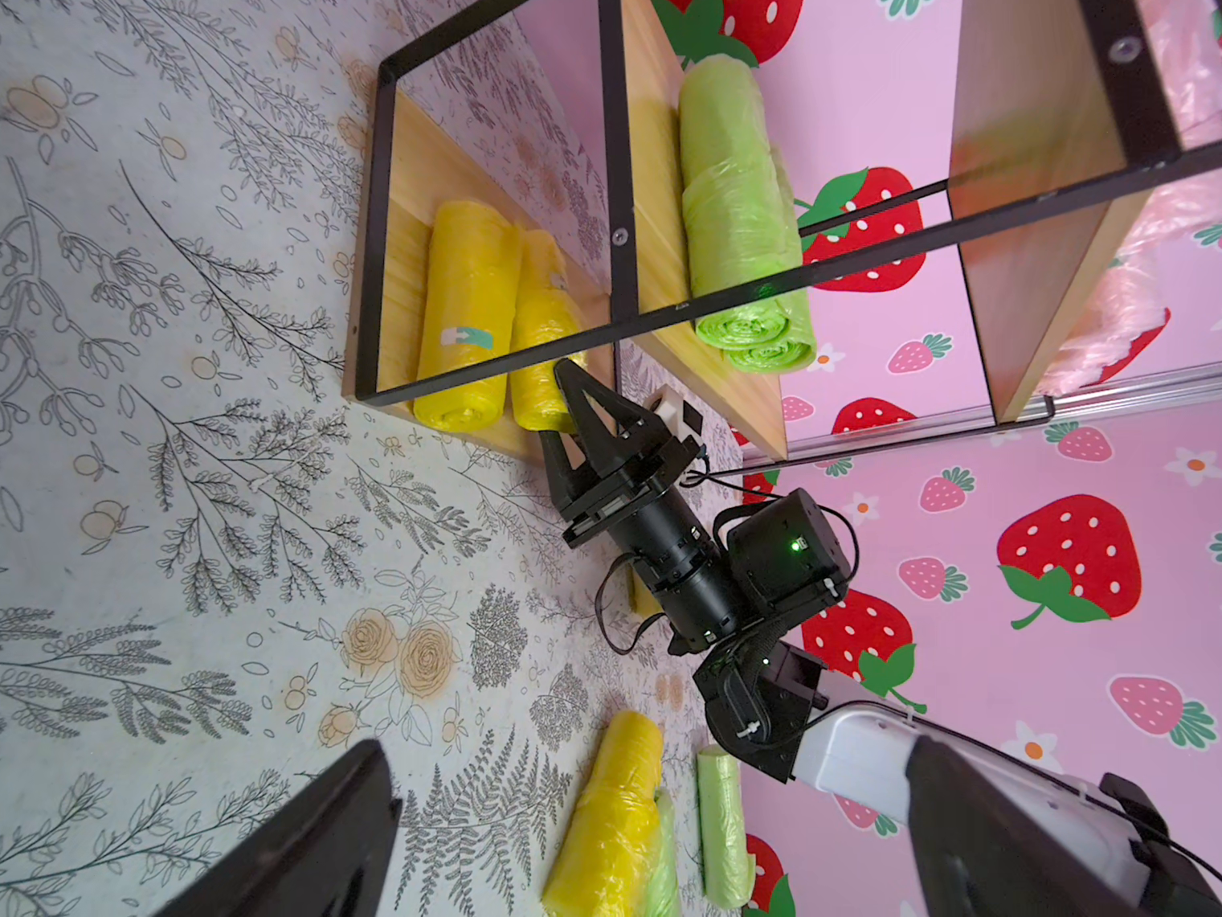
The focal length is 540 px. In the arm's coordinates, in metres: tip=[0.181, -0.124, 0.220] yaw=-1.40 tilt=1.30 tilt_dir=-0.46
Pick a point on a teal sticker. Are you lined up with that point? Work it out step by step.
Teal sticker: pixel (456, 336)
Spot straight below the gripper: (81, 741)
Offset right in the image ≈ 0.078 m
Offset up in the image ≈ 0.185 m
Image right, in the arm's axes = (cos(yaw), sin(yaw)) = (cos(-1.40), sin(-1.40)) = (0.170, -0.985)
Image up, in the arm's axes = (-sin(yaw), cos(yaw)) = (0.985, 0.170)
Move = offset right × image right + offset up × image up = 0.078 × (0.170, -0.985) + 0.185 × (0.985, 0.170) = (0.195, -0.045) m
Target = tip + move = (0.181, -0.124) + (0.195, -0.045) = (0.376, -0.169) m
Distance to move = √(0.195² + (-0.045)²) = 0.200 m
Lined up (within 0.02 m)? 0.200 ≥ 0.02, so no
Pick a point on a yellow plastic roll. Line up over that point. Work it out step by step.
Yellow plastic roll: pixel (601, 871)
Spot straight below the gripper: (81, 741)
Offset right in the image ≈ 0.278 m
Offset up in the image ≈ -0.081 m
Image right, in the arm's axes = (cos(yaw), sin(yaw)) = (cos(-1.40), sin(-1.40)) = (0.170, -0.985)
Image up, in the arm's axes = (-sin(yaw), cos(yaw)) = (0.985, 0.170)
Move = offset right × image right + offset up × image up = 0.278 × (0.170, -0.985) + (-0.081) × (0.985, 0.170) = (-0.033, -0.288) m
Target = tip + move = (0.181, -0.124) + (-0.033, -0.288) = (0.148, -0.412) m
Distance to move = √((-0.033)² + (-0.288)²) = 0.290 m
Lined up already (within 0.02 m)? 0.290 ≥ 0.02, so no
